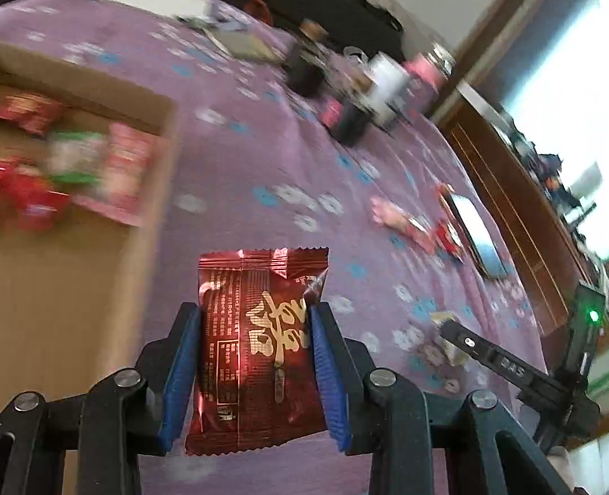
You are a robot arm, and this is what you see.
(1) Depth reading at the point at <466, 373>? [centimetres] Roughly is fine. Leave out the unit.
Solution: 32
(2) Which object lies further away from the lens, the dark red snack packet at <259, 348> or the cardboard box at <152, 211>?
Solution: cardboard box
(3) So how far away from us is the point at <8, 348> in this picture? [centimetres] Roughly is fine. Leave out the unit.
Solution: 12
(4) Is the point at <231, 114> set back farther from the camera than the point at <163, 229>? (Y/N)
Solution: Y
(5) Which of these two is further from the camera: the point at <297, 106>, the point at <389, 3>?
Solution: point at <389, 3>
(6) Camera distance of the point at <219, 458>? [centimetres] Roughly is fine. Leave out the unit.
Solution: 15
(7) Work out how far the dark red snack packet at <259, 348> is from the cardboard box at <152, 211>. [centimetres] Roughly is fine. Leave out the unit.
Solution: 11
